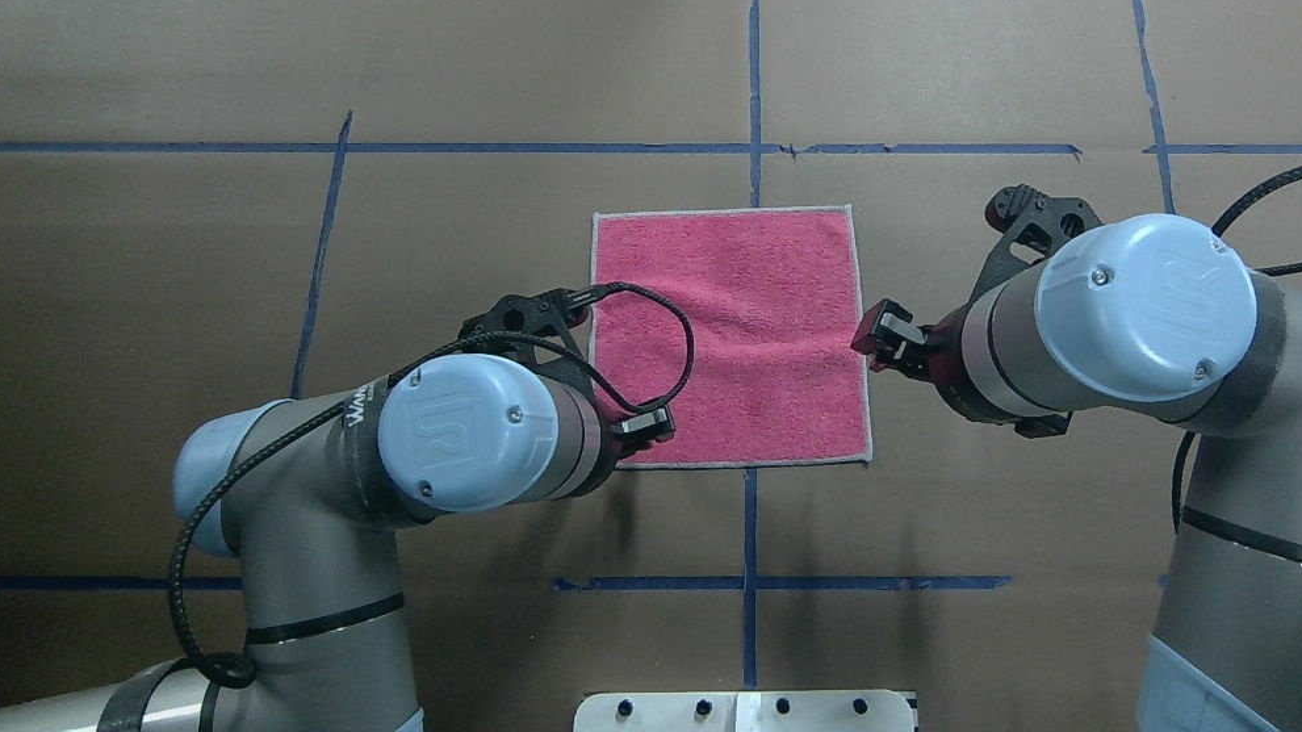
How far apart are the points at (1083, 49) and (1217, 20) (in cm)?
14.9
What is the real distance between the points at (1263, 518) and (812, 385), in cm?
45.4
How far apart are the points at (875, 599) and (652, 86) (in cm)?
52.8
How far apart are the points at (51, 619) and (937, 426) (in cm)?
73.9
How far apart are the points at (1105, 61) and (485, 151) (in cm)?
62.8
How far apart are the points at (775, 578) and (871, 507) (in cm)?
10.0
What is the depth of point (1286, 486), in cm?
39.3
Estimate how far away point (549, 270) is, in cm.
85.4
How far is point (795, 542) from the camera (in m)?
0.765
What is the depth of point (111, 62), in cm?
92.9
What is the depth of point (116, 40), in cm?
93.5
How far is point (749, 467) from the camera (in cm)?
78.9
